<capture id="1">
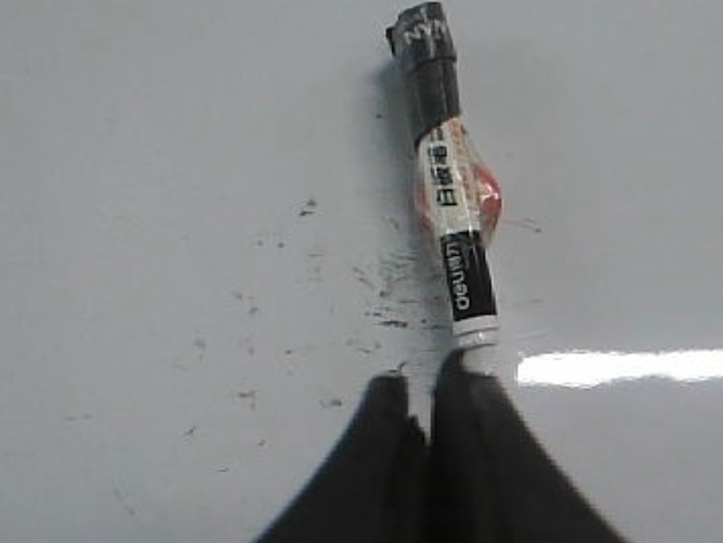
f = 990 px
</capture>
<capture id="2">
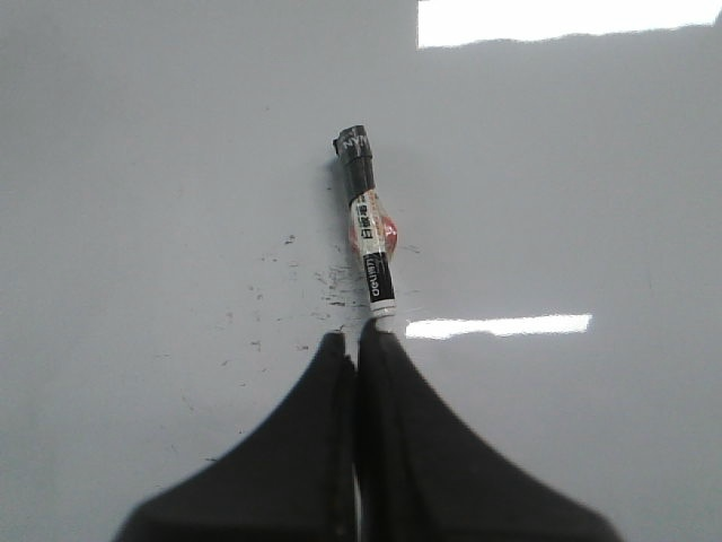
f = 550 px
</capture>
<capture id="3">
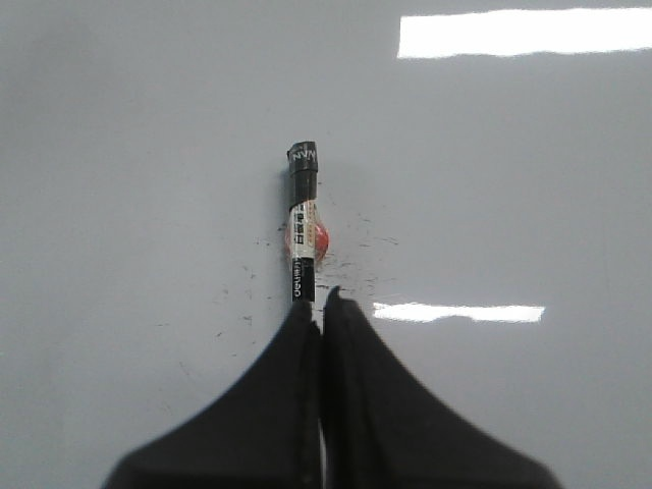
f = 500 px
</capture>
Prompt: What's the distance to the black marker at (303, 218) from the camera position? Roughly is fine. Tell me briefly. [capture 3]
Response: It's about 27 cm away.

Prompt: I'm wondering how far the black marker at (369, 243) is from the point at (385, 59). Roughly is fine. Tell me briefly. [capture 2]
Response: Close to 14 cm.

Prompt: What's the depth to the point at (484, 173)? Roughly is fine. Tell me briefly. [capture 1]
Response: Around 33 cm.

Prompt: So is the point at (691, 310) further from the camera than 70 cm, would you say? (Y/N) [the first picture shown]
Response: N

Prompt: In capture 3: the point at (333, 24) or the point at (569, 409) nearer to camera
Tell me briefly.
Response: The point at (569, 409) is in front.

